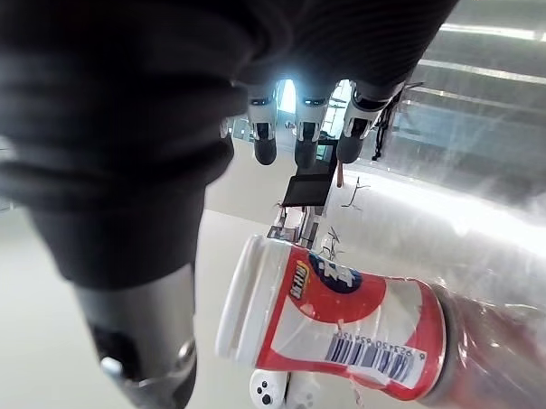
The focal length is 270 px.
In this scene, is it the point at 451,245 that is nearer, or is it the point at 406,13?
the point at 406,13

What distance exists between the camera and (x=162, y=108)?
0.048 meters

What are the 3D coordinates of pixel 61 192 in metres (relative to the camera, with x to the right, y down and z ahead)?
(-0.037, -0.002, 0.048)

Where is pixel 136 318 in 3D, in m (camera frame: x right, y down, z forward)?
(-0.032, 0.026, 0.063)

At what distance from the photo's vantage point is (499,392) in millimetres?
86

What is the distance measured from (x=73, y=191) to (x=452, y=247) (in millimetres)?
187

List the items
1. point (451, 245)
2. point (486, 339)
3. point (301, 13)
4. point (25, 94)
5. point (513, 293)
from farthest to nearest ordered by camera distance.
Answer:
point (451, 245)
point (513, 293)
point (486, 339)
point (301, 13)
point (25, 94)

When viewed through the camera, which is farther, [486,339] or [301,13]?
[486,339]

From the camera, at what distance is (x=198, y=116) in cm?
5.3

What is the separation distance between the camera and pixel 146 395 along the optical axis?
0.070 meters

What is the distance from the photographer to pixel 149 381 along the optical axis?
0.226 ft

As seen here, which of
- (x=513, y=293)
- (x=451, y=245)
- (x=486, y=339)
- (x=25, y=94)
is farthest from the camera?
(x=451, y=245)

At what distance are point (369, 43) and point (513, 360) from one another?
105mm

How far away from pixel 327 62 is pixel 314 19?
0.016m

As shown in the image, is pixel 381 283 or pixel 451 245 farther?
pixel 451 245

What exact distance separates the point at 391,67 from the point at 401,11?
0.77 inches

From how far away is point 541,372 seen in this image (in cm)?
7.9

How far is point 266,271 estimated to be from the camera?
0.101 metres

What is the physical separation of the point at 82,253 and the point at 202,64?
0.043 metres

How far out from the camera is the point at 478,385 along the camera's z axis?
3.59 inches

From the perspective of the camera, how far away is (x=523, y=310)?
91 mm

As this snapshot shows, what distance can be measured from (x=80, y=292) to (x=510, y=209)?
0.187 m

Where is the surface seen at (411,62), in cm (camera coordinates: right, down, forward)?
(4.1, -4.2, 8.4)
